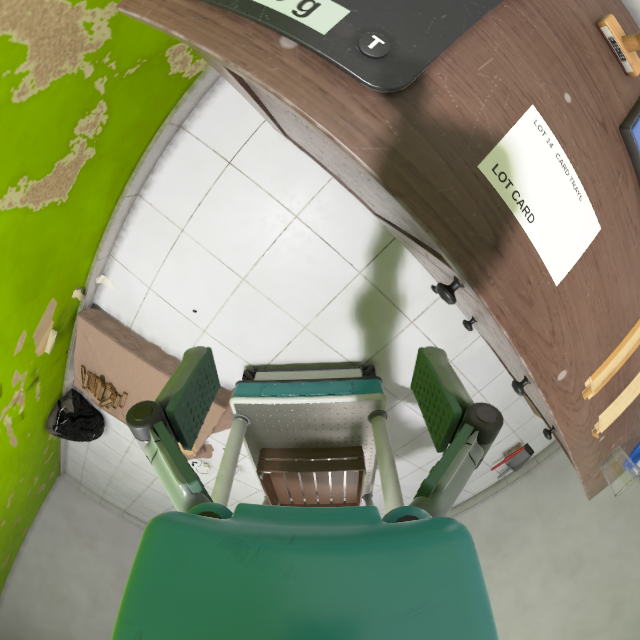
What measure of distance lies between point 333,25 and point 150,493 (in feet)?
9.481

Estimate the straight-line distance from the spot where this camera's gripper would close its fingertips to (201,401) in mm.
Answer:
54

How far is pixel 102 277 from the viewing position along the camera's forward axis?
997 mm

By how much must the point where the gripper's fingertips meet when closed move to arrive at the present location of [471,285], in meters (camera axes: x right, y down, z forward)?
(0.113, -0.048, 0.054)

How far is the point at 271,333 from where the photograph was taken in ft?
3.710

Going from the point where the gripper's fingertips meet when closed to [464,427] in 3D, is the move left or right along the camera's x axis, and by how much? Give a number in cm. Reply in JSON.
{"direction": "right", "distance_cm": 5.1}

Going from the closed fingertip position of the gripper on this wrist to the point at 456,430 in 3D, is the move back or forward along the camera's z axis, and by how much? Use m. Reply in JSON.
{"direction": "back", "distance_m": 0.035}

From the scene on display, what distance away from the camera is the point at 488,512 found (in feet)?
5.414

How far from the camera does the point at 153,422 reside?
0.273 ft

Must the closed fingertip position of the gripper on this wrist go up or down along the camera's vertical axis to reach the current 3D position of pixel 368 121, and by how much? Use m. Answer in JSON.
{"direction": "up", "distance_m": 0.141}

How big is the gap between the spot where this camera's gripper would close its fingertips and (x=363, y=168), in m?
0.121

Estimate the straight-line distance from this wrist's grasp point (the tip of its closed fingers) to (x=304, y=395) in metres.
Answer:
0.900

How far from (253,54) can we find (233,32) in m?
0.025

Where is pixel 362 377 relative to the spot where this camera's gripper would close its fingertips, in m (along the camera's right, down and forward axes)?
(0.163, 0.195, 0.931)

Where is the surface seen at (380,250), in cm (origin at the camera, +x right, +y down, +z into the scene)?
(21.3, -24.4, 97.5)

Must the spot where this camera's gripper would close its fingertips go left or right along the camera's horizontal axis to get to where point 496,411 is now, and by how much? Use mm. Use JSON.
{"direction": "right", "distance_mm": 66}

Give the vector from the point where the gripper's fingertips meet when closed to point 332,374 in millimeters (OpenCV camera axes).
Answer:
(51, 189, 969)

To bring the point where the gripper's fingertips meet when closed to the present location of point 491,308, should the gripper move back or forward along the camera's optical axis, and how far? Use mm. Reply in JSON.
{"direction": "forward", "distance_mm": 62}

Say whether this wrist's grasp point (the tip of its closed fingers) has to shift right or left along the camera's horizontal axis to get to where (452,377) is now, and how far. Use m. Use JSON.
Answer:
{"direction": "right", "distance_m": 0.056}

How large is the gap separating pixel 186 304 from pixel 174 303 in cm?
5.6
